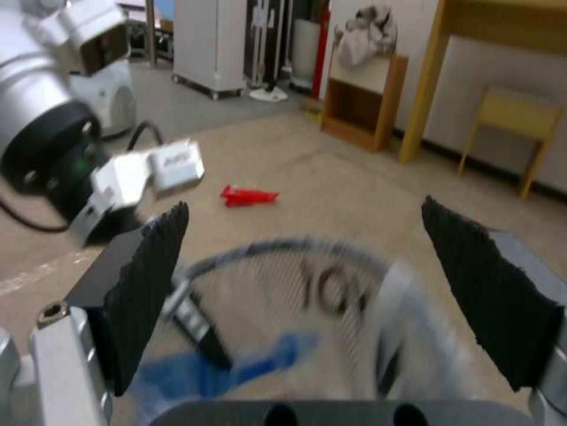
sensor-to-point [416, 169] distance (m): 1.67
sensor-to-point [237, 178] distance (m): 1.26
sensor-to-point [258, 54] distance (m): 2.45
sensor-to-point [525, 222] distance (m): 1.36
sensor-to-point [396, 130] distance (m): 2.11
sensor-to-point [228, 357] distance (m): 0.25
viewer distance to point [298, 141] (m): 1.73
